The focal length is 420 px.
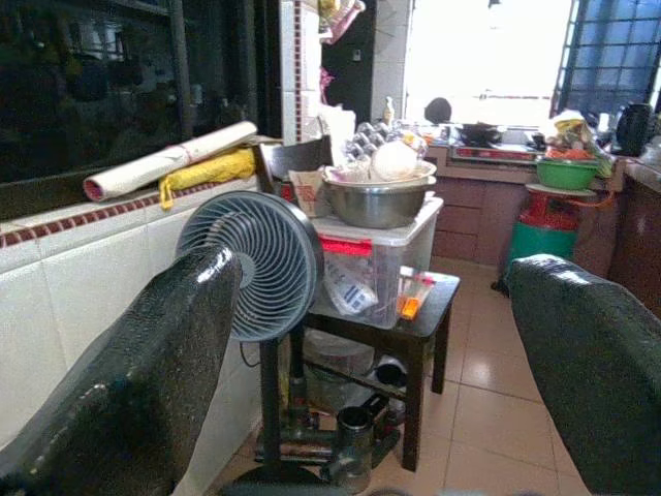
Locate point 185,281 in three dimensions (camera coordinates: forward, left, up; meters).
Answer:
(0.076, 0.026, -0.007)

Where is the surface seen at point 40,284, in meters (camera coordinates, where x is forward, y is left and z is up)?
(0.574, 0.395, -0.057)

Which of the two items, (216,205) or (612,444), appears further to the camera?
(216,205)

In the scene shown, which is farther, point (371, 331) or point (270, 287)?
point (371, 331)

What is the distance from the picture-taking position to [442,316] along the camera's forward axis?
1.04 metres

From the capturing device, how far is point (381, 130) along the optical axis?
1075 mm

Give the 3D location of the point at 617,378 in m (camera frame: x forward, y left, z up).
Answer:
(0.065, -0.045, -0.021)

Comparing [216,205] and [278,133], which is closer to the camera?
[216,205]

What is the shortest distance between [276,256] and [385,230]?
36.3 centimetres

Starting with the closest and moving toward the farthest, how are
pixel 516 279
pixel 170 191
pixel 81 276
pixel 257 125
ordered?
1. pixel 516 279
2. pixel 81 276
3. pixel 170 191
4. pixel 257 125

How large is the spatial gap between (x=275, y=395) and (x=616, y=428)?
0.86 m

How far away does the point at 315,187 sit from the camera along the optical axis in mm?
1071

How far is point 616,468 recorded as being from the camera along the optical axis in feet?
0.22

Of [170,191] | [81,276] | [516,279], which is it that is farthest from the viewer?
[170,191]

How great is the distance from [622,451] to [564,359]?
17 millimetres

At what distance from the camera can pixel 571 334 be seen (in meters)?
0.08

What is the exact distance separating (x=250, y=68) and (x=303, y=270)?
2.297ft

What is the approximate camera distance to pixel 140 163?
0.74 meters

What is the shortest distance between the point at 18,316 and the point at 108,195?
21.9cm

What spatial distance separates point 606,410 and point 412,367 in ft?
3.16

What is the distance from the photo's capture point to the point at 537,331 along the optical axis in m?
0.09

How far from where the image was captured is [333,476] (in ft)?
3.37

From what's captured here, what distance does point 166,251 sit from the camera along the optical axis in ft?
2.60
